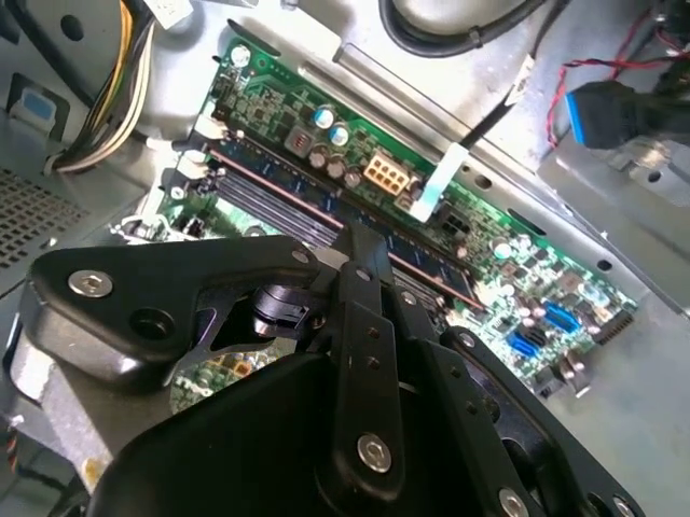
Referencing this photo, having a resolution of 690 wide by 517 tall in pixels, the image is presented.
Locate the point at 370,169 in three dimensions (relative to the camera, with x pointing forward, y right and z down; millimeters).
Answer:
(192, 12, -40)

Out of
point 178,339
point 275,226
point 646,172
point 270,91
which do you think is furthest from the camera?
point 275,226

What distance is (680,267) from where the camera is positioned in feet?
0.380

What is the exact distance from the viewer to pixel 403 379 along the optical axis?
0.316 feet

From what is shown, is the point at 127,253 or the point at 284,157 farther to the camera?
the point at 284,157

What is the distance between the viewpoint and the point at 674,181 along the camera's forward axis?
15.4 cm

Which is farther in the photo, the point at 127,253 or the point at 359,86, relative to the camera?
the point at 359,86

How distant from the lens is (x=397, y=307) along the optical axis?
118mm

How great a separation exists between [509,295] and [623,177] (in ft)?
0.306

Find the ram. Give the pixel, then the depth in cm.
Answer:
[431,264], 19.9 cm

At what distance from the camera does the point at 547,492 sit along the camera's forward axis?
0.083m

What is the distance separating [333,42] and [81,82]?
0.120 metres

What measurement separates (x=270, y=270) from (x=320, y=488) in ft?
0.177

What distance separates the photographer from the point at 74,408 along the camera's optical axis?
6.3cm

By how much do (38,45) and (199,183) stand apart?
0.309 ft

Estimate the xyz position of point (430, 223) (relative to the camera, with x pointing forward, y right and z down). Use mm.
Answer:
(210, 43, -17)

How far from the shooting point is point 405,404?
0.085 meters

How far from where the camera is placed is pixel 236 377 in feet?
0.890
